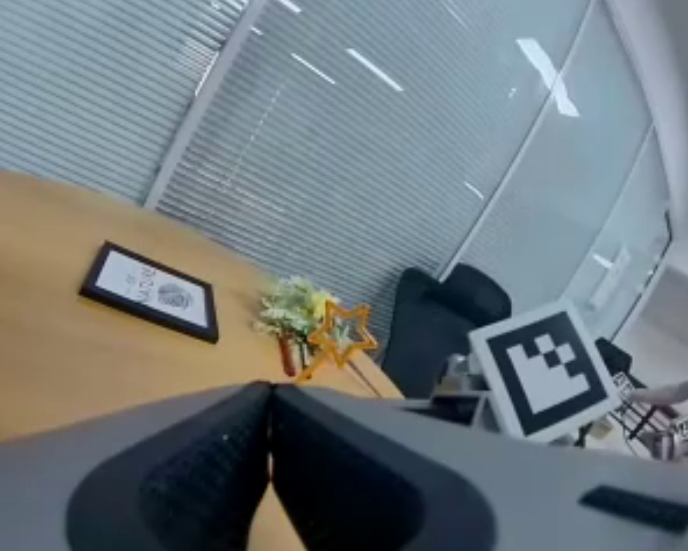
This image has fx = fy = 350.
From where the picture was taken, the surface at (x=470, y=377) is about 202 mm away.
The estimated depth of the surface at (x=5, y=256) from the camera is 317 mm.
From the viewpoint of this photo, the surface at (x=135, y=126) is 681 mm away.
The surface at (x=340, y=189) is at a depth of 1025 mm.
Measured from the camera, the surface at (x=43, y=347) is 276 mm away.
